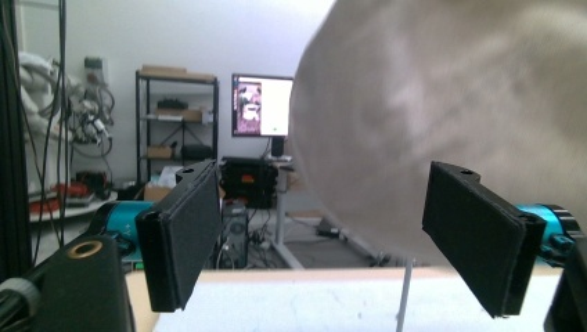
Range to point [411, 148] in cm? 13.8 cm.
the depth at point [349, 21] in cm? 13.8 cm.
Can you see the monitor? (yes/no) Yes.
